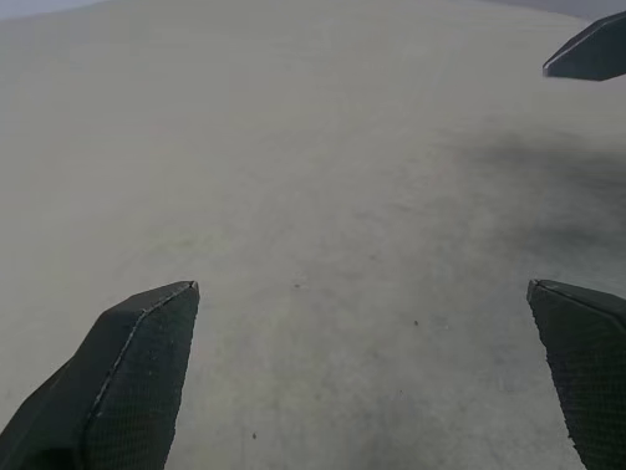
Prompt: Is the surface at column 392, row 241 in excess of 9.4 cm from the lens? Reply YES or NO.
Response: YES

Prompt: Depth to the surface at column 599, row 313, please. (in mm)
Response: 78 mm

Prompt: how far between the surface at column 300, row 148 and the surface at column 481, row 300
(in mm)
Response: 150 mm

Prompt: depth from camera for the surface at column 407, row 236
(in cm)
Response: 23.1 cm

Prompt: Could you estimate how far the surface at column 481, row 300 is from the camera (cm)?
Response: 19.6 cm

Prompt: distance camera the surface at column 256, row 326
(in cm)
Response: 18.7 cm

